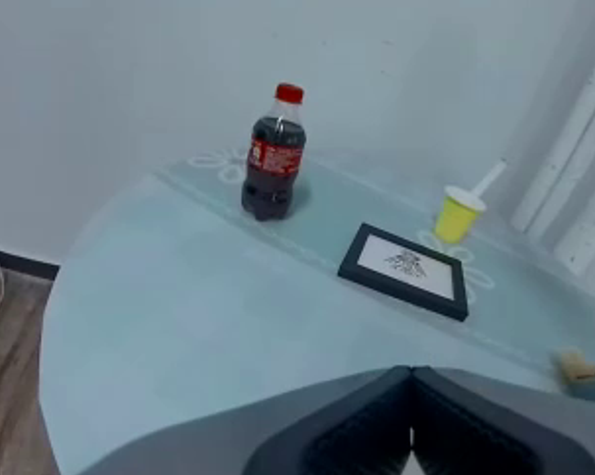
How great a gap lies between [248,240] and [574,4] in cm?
116.6

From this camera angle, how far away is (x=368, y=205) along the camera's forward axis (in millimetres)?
487

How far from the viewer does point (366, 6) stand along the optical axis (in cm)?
61.7

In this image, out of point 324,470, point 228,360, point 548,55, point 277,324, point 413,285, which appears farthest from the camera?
point 548,55

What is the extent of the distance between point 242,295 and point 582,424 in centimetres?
26.2

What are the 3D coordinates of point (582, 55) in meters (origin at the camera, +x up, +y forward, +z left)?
(0.646, 0.590, -0.908)

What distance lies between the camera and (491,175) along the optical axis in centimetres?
41.2

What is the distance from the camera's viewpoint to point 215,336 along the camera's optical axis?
23.7 centimetres

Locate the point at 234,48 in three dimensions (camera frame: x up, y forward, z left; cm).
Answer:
(45.9, 68.9, 18.0)

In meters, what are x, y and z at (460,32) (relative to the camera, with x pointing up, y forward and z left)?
(0.579, 0.626, -0.407)

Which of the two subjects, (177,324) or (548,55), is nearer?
(177,324)

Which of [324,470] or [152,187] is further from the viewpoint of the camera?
[152,187]

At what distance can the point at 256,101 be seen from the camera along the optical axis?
759 millimetres

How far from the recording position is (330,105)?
0.761 meters

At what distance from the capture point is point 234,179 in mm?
461

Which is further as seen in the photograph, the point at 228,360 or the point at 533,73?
the point at 533,73

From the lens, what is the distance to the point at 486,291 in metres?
0.342

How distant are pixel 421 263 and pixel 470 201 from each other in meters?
0.155

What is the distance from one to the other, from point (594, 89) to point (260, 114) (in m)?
0.843

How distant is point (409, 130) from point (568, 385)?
2.481 ft

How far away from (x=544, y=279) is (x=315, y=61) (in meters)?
0.731

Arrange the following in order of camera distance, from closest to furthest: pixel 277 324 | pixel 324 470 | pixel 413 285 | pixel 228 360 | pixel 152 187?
pixel 324 470, pixel 228 360, pixel 277 324, pixel 413 285, pixel 152 187

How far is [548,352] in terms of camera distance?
0.258 meters
